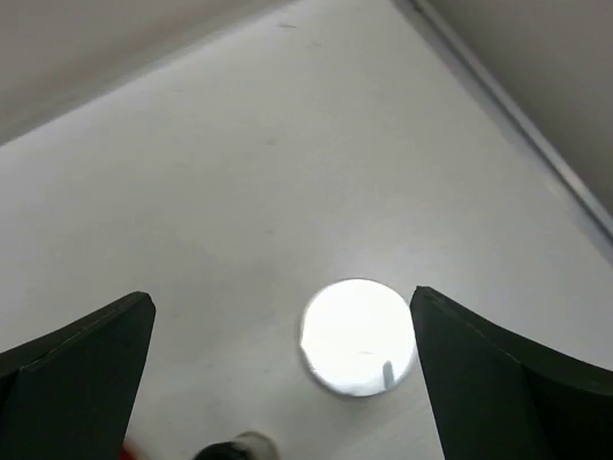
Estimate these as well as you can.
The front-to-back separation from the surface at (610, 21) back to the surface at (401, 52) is 4.7 inches.
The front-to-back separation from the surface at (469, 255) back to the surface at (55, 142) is 2.8 inches.
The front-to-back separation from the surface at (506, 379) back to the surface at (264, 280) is 11.9 inches.
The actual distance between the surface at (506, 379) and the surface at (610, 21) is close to 14.4 inches.
